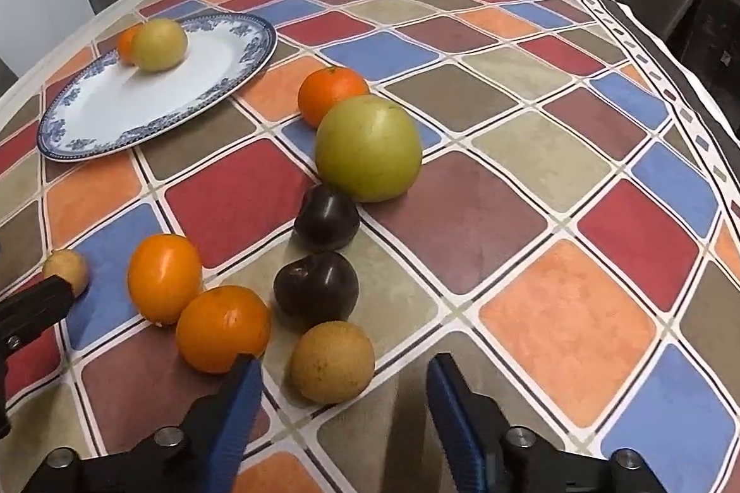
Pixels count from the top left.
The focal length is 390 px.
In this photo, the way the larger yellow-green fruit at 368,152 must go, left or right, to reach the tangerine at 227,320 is left.
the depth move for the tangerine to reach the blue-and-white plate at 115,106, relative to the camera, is farther
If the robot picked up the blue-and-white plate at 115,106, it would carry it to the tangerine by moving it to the right in the frame.
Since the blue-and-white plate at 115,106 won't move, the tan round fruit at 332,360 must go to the left in the image to meet it.
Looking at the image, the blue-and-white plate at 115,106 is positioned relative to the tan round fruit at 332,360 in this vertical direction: up.
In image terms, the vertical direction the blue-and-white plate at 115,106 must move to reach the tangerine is down.
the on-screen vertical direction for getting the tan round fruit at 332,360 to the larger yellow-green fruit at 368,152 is up
